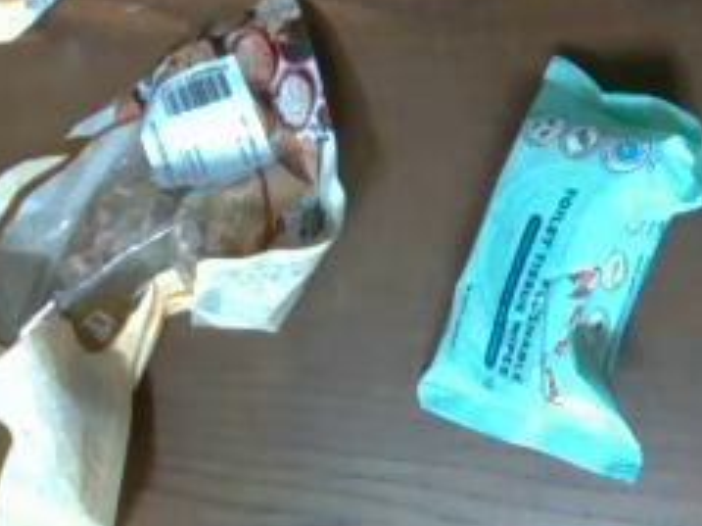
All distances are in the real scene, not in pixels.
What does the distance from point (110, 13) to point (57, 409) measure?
15.4cm

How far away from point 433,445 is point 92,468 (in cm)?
11.9

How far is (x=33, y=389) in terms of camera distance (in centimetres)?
31.0

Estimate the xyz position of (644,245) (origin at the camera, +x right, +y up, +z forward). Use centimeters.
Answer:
(8.9, 0.5, 29.3)

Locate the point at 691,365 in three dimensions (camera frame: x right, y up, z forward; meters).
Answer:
(0.114, -0.035, 0.322)

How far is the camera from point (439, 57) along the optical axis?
341 mm

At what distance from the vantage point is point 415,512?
340mm

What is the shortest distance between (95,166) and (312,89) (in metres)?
0.09

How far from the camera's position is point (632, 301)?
29.9 cm

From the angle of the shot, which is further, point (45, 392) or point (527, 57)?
point (527, 57)

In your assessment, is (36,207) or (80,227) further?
(36,207)

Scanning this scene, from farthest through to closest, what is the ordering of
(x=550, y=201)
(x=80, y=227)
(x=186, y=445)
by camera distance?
(x=186, y=445)
(x=80, y=227)
(x=550, y=201)

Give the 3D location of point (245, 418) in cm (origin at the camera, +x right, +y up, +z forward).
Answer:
(-4.0, -5.8, 35.3)

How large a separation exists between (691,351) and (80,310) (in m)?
0.21

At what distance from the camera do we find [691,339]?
32.3 cm

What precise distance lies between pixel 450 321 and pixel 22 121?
188 mm

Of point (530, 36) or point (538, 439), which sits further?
point (530, 36)

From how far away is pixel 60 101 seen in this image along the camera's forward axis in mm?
370

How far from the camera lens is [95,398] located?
32.6cm

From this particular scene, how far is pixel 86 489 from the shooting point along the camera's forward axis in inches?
12.68

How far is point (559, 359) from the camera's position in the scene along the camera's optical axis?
0.914ft

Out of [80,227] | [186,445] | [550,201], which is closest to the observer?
[550,201]

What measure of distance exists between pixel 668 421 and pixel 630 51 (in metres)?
0.13
